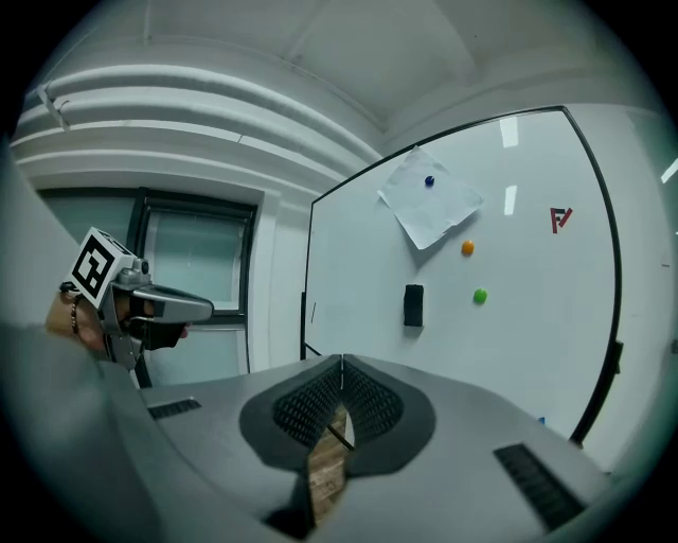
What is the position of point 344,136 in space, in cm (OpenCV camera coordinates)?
(2.2, -76.8, 73.7)

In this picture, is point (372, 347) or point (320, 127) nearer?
point (372, 347)

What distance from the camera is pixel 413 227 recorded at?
1.439ft

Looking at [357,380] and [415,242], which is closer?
[357,380]

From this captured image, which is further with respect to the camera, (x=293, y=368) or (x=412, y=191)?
(x=412, y=191)

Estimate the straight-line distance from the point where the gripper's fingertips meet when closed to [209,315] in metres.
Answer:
0.19

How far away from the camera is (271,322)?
102.5 cm

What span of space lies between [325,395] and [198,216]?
1.43m

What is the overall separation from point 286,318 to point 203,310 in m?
0.98

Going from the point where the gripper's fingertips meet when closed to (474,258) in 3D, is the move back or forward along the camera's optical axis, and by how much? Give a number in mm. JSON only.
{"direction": "forward", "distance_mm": 212}

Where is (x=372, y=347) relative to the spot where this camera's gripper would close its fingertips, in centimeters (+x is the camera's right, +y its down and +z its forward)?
(11.9, 21.1, 42.9)

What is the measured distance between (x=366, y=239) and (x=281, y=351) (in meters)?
0.99

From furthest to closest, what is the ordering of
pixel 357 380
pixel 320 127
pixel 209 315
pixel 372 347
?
pixel 320 127, pixel 372 347, pixel 209 315, pixel 357 380

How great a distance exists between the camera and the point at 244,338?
3.784 feet

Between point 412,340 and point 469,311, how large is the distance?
18.1cm

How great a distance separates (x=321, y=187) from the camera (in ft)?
4.07

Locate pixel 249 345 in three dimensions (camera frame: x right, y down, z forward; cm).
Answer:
(-67.9, 53.4, 103.8)

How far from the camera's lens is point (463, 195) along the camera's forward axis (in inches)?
12.99

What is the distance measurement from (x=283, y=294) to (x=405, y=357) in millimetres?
882

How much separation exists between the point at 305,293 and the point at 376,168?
2.483 feet

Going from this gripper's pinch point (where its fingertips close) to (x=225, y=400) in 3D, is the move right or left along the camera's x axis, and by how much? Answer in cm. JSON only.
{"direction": "left", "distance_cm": 3.5}

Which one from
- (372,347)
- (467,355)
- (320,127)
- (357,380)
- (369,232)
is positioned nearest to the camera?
(357,380)

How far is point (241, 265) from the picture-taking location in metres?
1.15

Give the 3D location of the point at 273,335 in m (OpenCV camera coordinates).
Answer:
(-0.470, 0.436, 1.033)

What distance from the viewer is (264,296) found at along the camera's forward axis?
3.231ft

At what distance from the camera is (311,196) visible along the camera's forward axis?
3.917ft

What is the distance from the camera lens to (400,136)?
145.1cm
